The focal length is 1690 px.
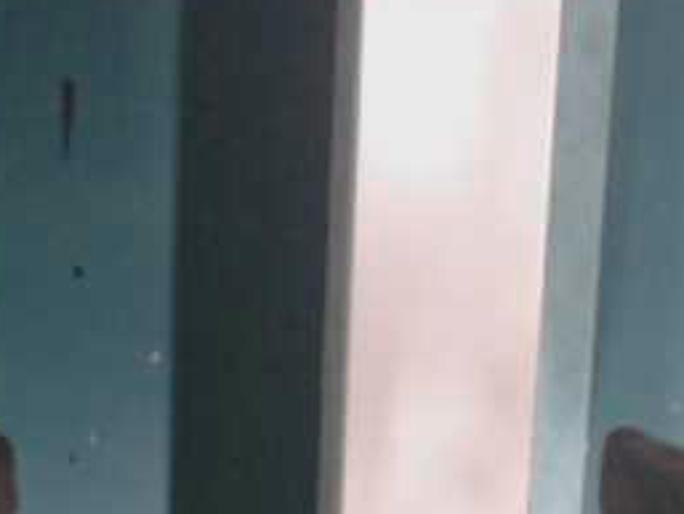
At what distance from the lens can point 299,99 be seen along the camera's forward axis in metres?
0.164

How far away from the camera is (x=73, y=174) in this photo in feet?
0.516

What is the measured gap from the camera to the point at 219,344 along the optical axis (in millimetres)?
160

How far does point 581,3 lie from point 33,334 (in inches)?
2.49

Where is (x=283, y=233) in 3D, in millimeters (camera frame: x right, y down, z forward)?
(-6, -2, 163)

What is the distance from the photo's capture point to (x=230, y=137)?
0.157 metres

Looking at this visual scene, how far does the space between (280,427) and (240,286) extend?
18mm

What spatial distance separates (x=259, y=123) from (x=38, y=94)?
20 millimetres

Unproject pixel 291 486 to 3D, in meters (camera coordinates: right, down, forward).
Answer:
(-0.005, 0.023, 0.173)

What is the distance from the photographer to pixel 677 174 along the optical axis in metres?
0.169

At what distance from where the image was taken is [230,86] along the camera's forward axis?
0.157 meters

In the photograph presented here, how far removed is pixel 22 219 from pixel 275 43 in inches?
1.12

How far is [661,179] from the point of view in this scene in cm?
16.8

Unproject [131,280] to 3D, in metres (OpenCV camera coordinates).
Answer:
(-0.020, 0.002, 0.159)

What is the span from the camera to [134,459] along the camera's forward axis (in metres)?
0.161

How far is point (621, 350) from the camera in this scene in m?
0.170
